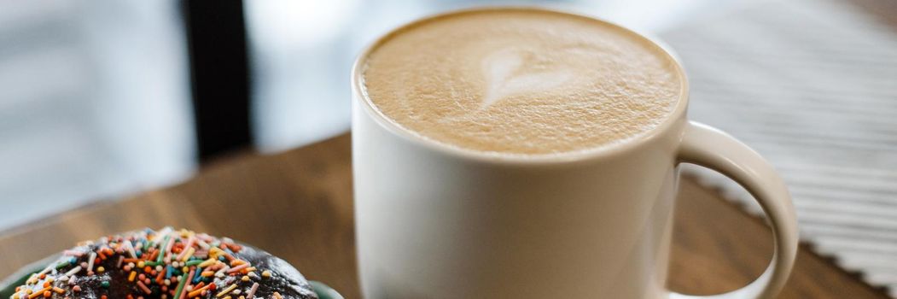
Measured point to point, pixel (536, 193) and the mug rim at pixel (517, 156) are 1.1 centimetres apart.
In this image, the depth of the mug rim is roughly 30.5 centimetres.
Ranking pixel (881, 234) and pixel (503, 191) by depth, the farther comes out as pixel (881, 234).
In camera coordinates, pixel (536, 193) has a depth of 30.8 centimetres.
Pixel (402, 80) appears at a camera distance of 34.9 centimetres.
